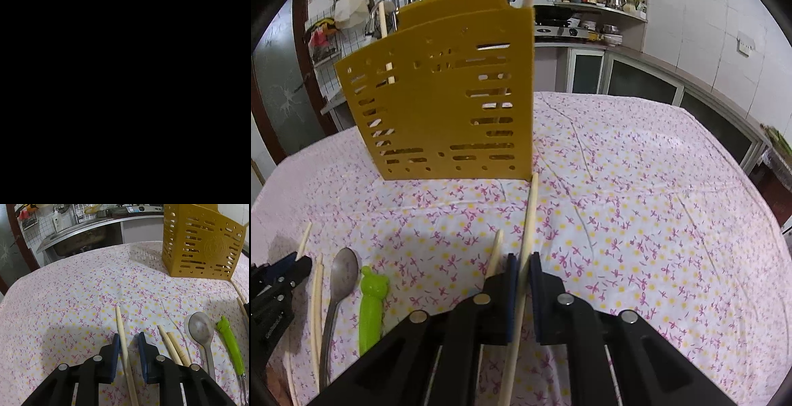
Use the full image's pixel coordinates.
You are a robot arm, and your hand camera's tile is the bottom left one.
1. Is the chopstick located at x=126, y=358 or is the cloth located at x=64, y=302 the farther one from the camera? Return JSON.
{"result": "cloth"}
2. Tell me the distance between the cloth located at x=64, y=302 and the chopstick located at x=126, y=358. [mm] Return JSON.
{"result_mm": 131}
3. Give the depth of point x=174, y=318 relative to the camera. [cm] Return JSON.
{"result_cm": 13.0}
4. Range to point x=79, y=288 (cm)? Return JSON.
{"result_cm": 18.4}
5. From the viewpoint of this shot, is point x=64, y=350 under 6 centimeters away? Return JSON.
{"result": false}
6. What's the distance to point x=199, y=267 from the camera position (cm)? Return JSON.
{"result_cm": 16.1}
